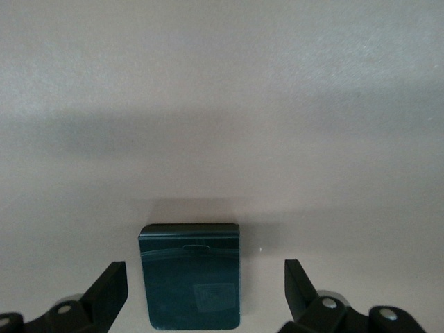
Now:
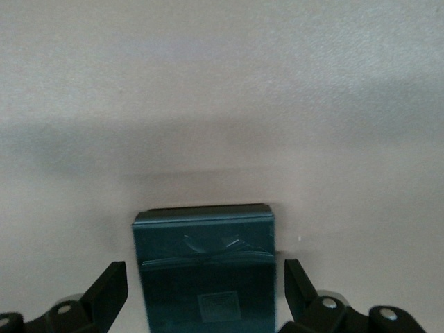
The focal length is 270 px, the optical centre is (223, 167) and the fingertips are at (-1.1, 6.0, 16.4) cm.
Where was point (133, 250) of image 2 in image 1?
[136, 253]
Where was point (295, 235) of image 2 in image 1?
[257, 247]
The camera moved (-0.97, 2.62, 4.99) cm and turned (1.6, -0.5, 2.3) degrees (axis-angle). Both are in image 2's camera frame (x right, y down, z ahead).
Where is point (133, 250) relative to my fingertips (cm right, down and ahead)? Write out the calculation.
In image 1: (136, 253)
Lens distortion: small
With the camera's turn undone = (136, 253) rotated by (-1.6, 0.5, -2.3) degrees = (141, 265)
Shift in y = 265 − 250 = 15 px
Pixels from centre = 265 − 167 = 98 px
Depth = (focal length × move down − pixels from centre × move ahead) ÷ shift = (270 × 2.62 − 98 × 4.99) ÷ 15 = (707.4 − 489.02) ÷ 15 = 218.38 ÷ 15 = 14.6 cm
Right of the camera = (x − centre x) × depth ÷ focal length = (133 − 223) × 14.6 ÷ 270 = -4.9 cm
Down from the camera = (y − centre y) × depth ÷ focal length = (250 − 167) × 14.6 ÷ 270 = 4.5 cm
From the fingertips = (right, down, depth) − fingertips = (-4.9, 4.5, 14.6) − (-1.1, 6.0, 16.4) = (-3.8, -1.5, -1.8) cm
If I closed now, would that point be between the fingertips? maybe
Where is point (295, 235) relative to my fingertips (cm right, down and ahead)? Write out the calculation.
In image 1: (257, 247)
Lens distortion: small
With the camera's turn undone = (257, 247) rotated by (-1.6, 0.5, -2.3) degrees = (263, 254)
Shift in x = 263 − 295 = -32 px
Pixels from centre = 263 − 223 = 40 px
Depth = (focal length × move right − pixels from centre × move ahead) ÷ shift = (270 × (-0.97) − 40 × 4.99) ÷ (-32) = (-261.9 − 199.6) ÷ (-32) = -461.5 ÷ (-32) = 14.4 cm
Right of the camera = (x − centre x) × depth ÷ focal length = (295 − 223) × 14.4 ÷ 270 = 3.8 cm
Down from the camera = (y − centre y) × depth ÷ focal length = (235 − 167) × 14.4 ÷ 270 = 3.6 cm
From the fingertips = (right, down, depth) − fingertips = (3.8, 3.6, 14.4) − (-1.1, 6.0, 16.4) = (4.9, -2.4, -2.0) cm
If I closed now, would that point be between the fingertips? no
